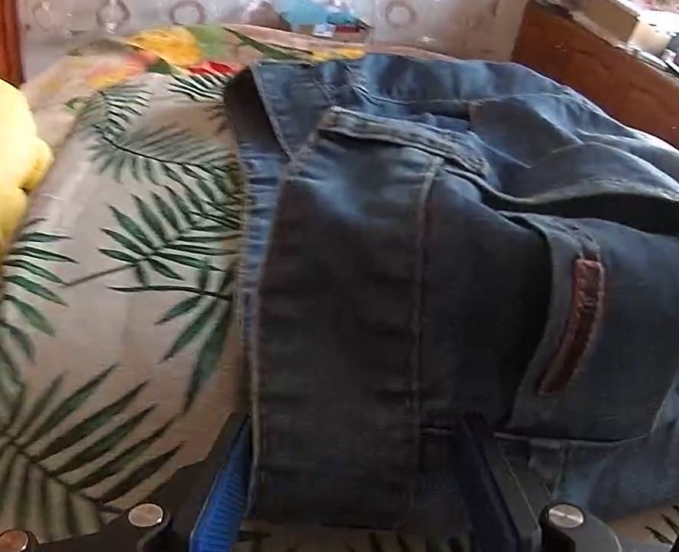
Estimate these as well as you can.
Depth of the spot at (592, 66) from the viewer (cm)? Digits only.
161
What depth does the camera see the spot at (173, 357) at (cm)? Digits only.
16
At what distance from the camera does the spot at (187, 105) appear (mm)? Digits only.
324
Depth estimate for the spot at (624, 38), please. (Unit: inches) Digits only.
58
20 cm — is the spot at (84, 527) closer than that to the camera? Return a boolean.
True
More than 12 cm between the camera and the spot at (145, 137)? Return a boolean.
True
